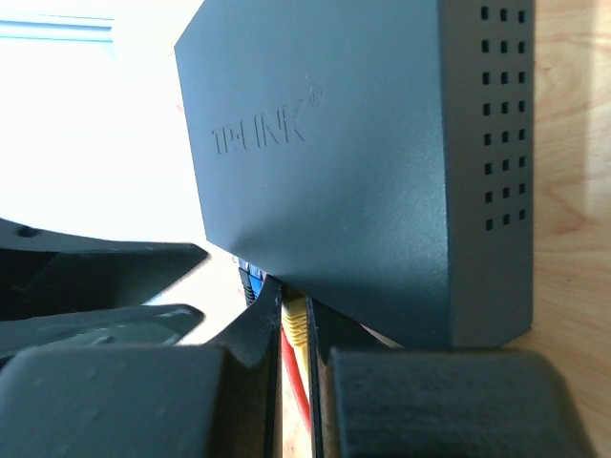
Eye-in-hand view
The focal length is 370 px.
distance from camera to the switch seen at (x=334, y=143)? Measure in inches. Answer in a sentence.
=> From the viewpoint of this photo, the switch seen at (x=334, y=143) is 3.1 inches away.
What's the camera's distance to point (x=339, y=233)? Measure in inches. Answer in a sentence.
=> Seen from the camera, point (x=339, y=233) lies at a depth of 3.4 inches.
How far does the camera sit from point (x=414, y=168)? Measure in inches. Answer in a sentence.
=> In camera coordinates, point (x=414, y=168) has a depth of 2.4 inches.
what is distance of point (x=567, y=45) to the camera
Measure in inches. Answer in a sentence.
=> The distance from the camera to point (x=567, y=45) comes out to 2.4 inches.
Tell me which of point (x=213, y=193) and point (x=385, y=186) is more distant from the lens. Answer in a sentence.
=> Comparing point (x=213, y=193) with point (x=385, y=186), the object at greater depth is point (x=213, y=193).
